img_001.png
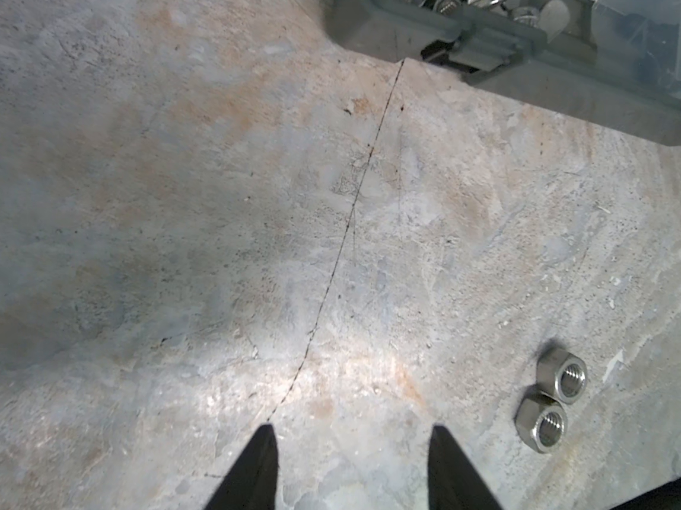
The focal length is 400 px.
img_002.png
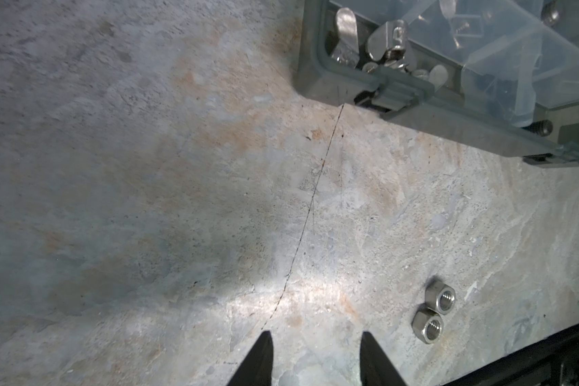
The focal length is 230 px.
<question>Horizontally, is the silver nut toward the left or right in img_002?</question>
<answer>Right.</answer>
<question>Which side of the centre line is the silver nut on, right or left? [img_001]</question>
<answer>Right.</answer>
